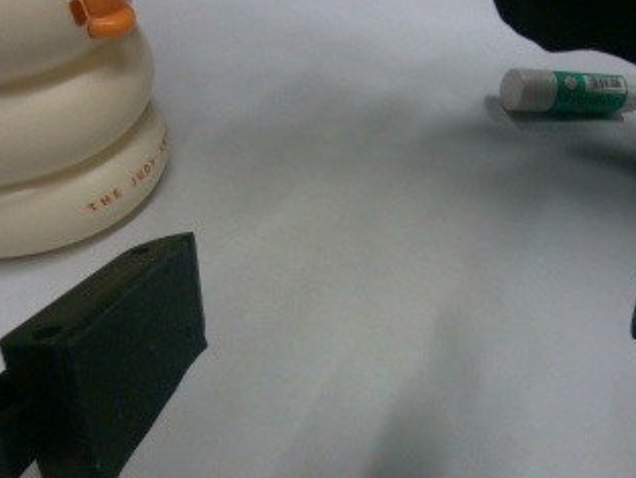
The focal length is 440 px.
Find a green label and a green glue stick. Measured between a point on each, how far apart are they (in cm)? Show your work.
Green label: at (590, 94), depth ~ 28.1 cm
Green glue stick: at (539, 90), depth ~ 27.2 cm
Offset in the image plane ~ 3.6 cm
Depth offset = 28.1 - 27.2 = 0.9 cm
Distance = sqrt(offset in the image plane**2 + depth offset**2) = sqrt(3.6**2 + 0.9**2) = 3.7 cm
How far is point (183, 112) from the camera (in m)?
0.226
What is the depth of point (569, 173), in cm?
25.3
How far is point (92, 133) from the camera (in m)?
0.137
